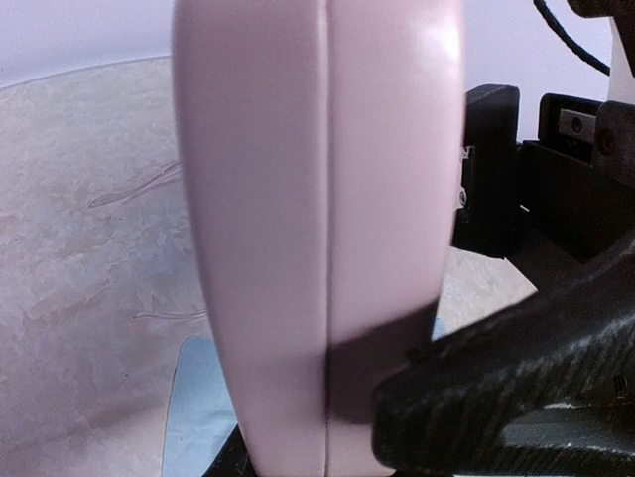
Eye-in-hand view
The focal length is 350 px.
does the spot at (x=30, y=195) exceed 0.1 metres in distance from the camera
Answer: Yes.
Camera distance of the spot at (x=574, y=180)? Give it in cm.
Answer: 8.9 centimetres.
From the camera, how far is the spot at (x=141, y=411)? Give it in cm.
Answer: 20.3 centimetres.
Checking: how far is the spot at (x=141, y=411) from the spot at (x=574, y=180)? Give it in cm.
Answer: 27.2 centimetres.
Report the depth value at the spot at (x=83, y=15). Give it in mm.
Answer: 317 millimetres.
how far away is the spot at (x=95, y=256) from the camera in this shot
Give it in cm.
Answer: 25.0 centimetres.
